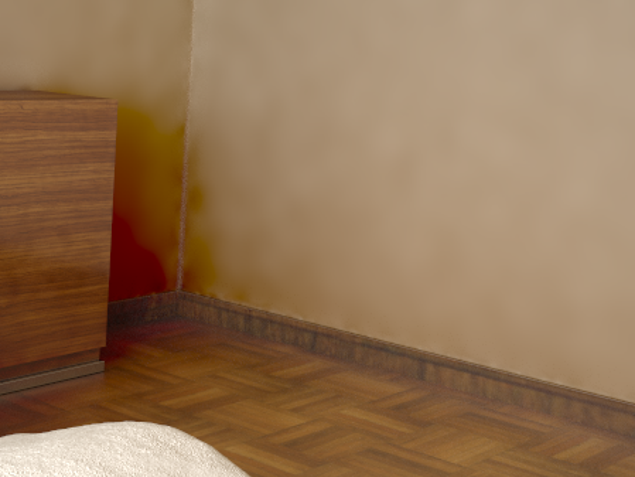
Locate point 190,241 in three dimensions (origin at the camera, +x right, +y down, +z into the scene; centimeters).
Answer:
(-50, 1, 499)

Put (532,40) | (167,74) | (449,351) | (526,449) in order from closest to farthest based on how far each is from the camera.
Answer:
1. (526,449)
2. (532,40)
3. (449,351)
4. (167,74)

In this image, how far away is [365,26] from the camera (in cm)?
436

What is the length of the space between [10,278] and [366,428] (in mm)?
1154

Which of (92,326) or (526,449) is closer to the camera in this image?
(526,449)

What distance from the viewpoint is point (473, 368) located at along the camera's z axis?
424cm

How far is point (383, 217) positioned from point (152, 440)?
2.49m

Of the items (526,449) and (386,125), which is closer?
(526,449)

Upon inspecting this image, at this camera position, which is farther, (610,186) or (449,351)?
(449,351)

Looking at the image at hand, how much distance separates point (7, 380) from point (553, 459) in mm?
1632

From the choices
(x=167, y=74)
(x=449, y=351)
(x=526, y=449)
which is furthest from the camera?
(x=167, y=74)

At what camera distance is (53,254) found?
12.9 ft

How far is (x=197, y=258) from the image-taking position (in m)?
4.97

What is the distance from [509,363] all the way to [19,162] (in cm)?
168

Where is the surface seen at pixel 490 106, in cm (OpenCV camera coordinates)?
(56, -43, 410)

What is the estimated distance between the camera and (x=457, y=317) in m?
4.26

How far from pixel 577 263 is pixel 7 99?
182cm

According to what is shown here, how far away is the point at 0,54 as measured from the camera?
4166 millimetres

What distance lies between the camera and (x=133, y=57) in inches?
183

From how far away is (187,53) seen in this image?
488 cm

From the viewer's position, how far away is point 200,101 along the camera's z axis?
16.0 ft

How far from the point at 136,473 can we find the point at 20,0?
2.70m

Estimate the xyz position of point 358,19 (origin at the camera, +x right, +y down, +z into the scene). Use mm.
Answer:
(148, -771, 4379)
